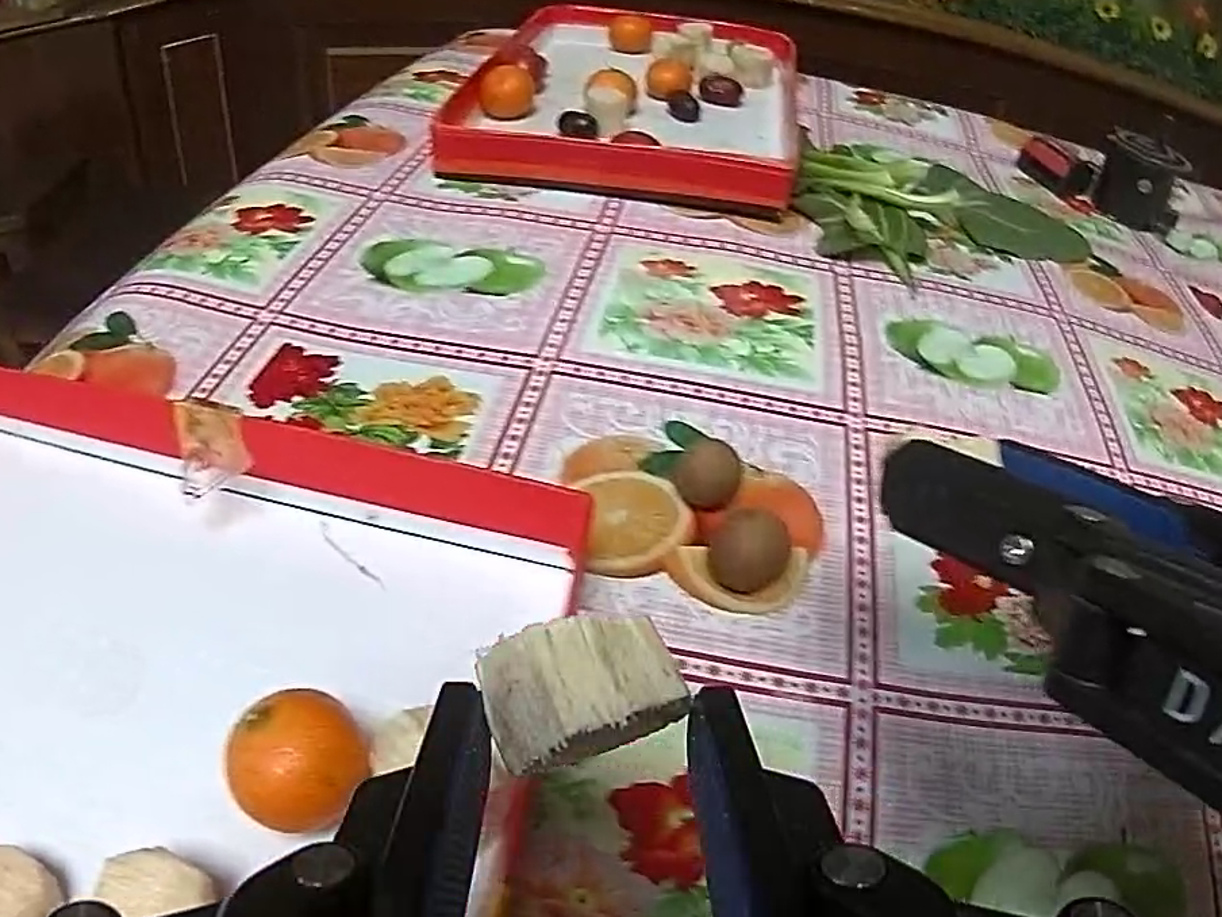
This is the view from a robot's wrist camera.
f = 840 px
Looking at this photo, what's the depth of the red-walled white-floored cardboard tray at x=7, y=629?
Maybe 20.1 centimetres.

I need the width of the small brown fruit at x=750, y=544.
My estimate is 2.5 centimetres.

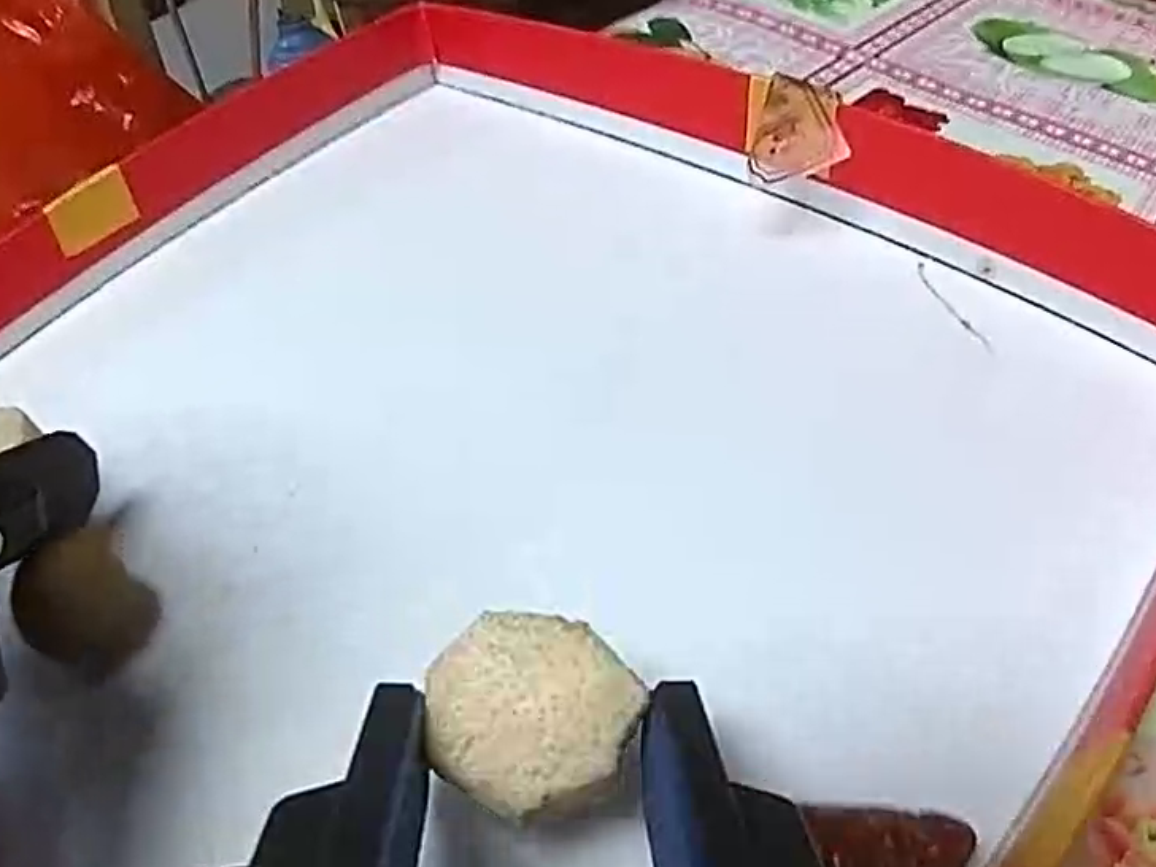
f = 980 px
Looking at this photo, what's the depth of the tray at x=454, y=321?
Maybe 21.5 centimetres.

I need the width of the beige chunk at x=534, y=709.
My estimate is 2.6 centimetres.

